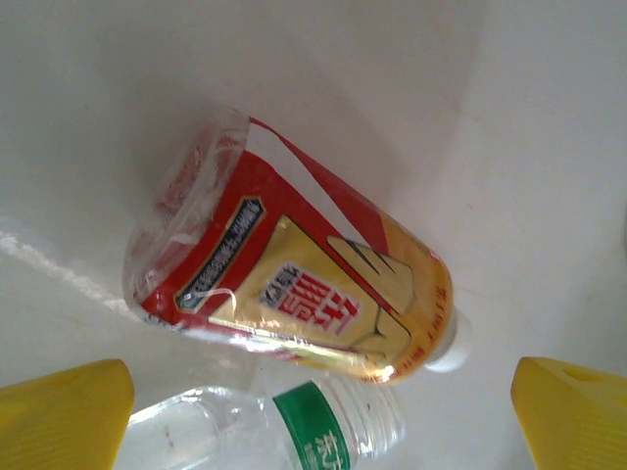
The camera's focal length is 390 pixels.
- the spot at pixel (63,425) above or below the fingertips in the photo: below
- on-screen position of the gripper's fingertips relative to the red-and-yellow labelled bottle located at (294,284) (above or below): below
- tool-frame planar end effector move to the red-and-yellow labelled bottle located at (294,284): 0.6 centimetres to the left; 2.0 centimetres up
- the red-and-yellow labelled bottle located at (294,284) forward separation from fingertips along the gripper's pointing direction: 1.1 centimetres
